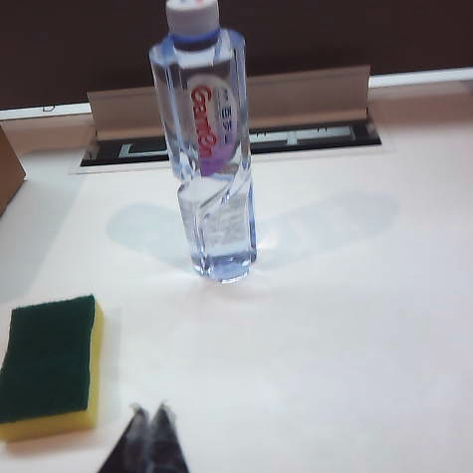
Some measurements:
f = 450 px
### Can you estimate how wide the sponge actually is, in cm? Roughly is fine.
7 cm.

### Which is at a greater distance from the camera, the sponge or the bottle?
The sponge.

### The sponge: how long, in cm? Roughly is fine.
10 cm.

